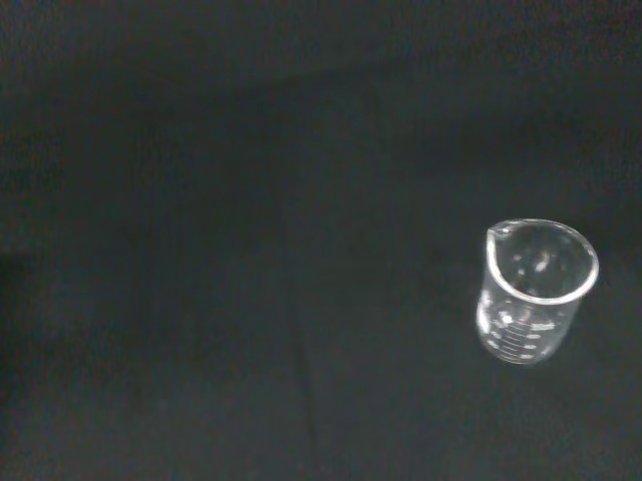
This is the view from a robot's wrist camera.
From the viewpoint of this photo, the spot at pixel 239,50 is 58.7 centimetres away.
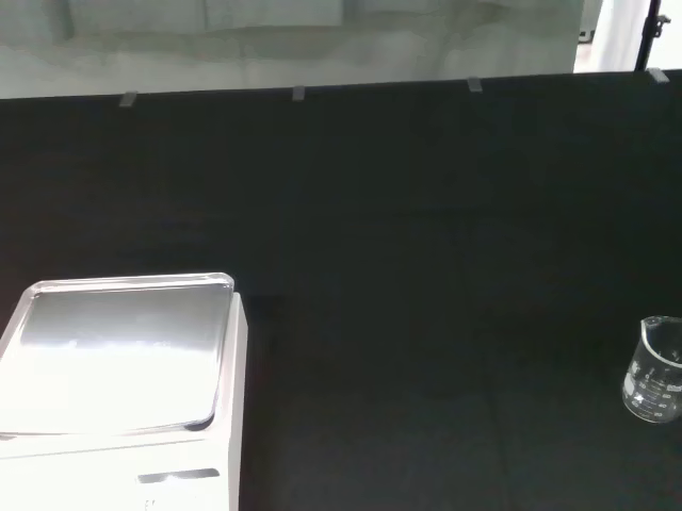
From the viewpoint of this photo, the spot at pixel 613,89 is 98.1 centimetres away.
